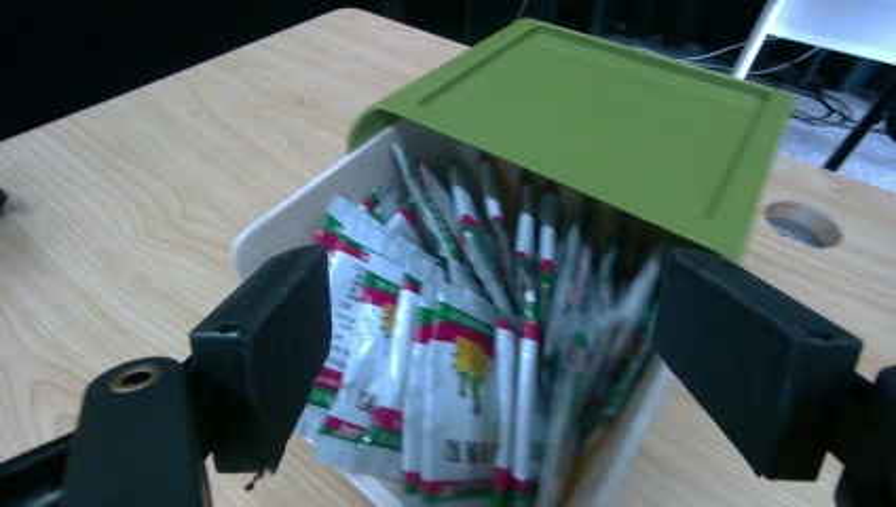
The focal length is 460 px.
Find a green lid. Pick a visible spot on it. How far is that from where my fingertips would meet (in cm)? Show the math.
Where the fingertips would meet: at (483, 279), depth ≈ 11.2 cm
Green lid: at (590, 106), depth ≈ 19.7 cm
Ahead = object depth − fingertip depth = 19.7 − 11.2 = 8.5 cm
Right of the fingertips ≈ 5.3 cm
Down from the fingertips ≈ -6.9 cm
Total distance = √(ahead² + right² + down²) = √(8.5² + 5.3² + (-6.9)²) = 12.2 cm
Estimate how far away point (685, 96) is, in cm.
20.6
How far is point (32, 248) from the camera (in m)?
0.299
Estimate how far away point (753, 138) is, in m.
0.176
